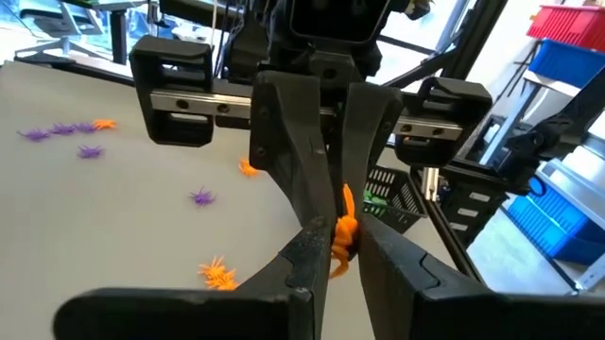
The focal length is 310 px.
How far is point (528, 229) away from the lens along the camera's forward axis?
2.228 metres

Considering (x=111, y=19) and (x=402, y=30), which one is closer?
(x=111, y=19)

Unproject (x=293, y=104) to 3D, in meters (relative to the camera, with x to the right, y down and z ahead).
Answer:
(-0.005, -0.032, 0.142)

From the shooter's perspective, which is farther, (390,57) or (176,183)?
(390,57)

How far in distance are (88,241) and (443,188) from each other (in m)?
0.629

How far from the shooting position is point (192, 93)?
15.1cm

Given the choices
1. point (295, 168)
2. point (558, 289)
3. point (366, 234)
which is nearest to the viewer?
point (366, 234)

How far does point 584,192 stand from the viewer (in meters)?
2.058

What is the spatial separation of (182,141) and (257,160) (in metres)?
0.043

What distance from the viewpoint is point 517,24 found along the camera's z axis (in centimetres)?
268.8

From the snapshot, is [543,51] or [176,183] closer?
[176,183]

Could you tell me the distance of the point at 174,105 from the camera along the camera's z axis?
151mm

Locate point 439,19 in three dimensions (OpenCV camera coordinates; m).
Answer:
(1.341, -1.542, 3.039)

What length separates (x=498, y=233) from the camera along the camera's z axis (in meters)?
2.138

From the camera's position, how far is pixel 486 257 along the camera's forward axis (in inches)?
72.96

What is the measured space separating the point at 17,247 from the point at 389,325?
1.105 feet

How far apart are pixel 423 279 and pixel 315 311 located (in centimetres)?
2.2

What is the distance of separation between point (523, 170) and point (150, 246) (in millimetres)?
711

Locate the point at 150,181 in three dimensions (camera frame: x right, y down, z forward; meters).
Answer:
(-0.195, 0.011, 0.386)

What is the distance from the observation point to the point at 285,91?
14.3cm

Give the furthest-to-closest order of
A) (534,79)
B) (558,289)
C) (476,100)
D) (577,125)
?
(534,79)
(558,289)
(577,125)
(476,100)

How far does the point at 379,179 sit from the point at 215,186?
0.252 metres

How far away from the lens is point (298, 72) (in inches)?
6.54
